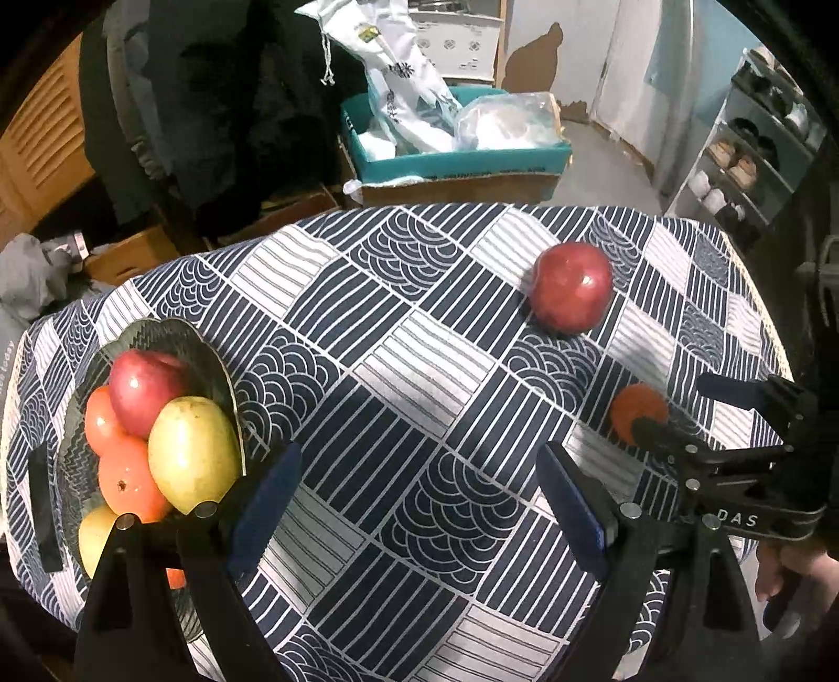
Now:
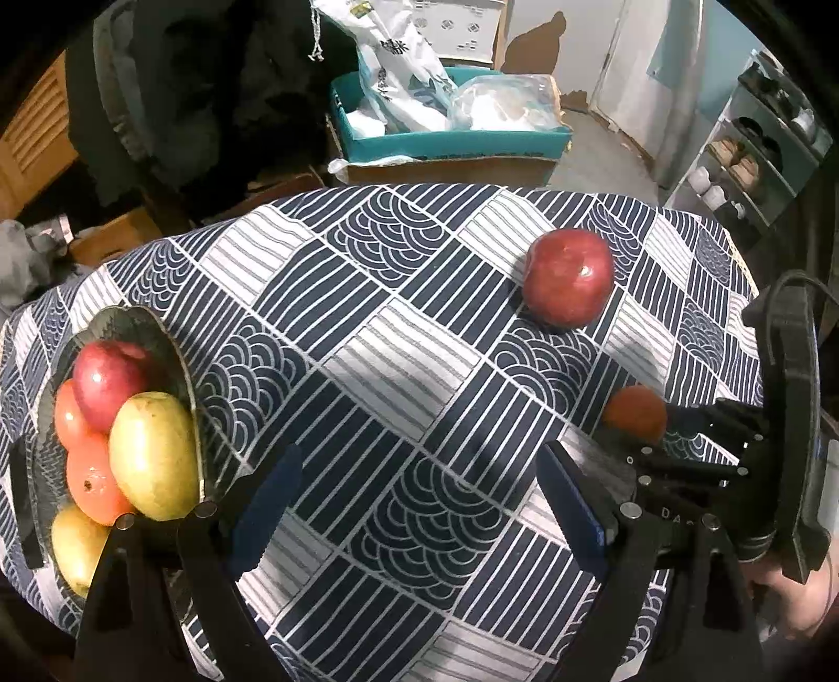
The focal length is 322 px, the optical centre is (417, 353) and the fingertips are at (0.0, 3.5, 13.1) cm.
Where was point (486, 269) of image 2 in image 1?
[497, 282]
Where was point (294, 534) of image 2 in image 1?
[327, 525]
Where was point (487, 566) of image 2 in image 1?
[507, 552]
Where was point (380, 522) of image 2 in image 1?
[408, 511]
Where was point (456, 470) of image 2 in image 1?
[476, 464]
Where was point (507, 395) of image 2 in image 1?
[519, 395]
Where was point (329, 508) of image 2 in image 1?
[361, 500]
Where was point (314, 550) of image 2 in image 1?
[347, 539]
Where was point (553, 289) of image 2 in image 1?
[557, 299]
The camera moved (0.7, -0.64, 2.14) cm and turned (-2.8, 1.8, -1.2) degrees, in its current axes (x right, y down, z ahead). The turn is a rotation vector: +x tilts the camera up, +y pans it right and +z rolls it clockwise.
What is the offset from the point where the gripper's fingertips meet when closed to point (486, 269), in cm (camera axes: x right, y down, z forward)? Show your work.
Match in image 1: (497, 282)
Lens distortion: small
Corrected for the turn = (497, 282) rotated by (2.8, -1.8, 1.2) degrees = (489, 268)
Parallax in x = 489 − 486 = 3 px, too small to triangulate
Depth ≈ 23.8 cm
Right of the camera ≈ 5.3 cm
Down from the camera ≈ -6.4 cm
Offset = (right, down, depth) − fingertips = (5.3, -6.4, 23.8) − (0.0, 3.5, 13.1) = (5.3, -9.9, 10.7) cm
Between the fingers? no
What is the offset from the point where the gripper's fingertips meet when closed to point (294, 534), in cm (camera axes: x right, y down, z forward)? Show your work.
Match in image 1: (327, 525)
Lens distortion: too large to triangulate
Depth ≈ 14.0 cm
Right of the camera ≈ -6.4 cm
Down from the camera ≈ 9.4 cm
Offset = (right, down, depth) − fingertips = (-6.4, 9.4, 14.0) − (0.0, 3.5, 13.1) = (-6.4, 5.9, 0.9) cm
Between the fingers? no
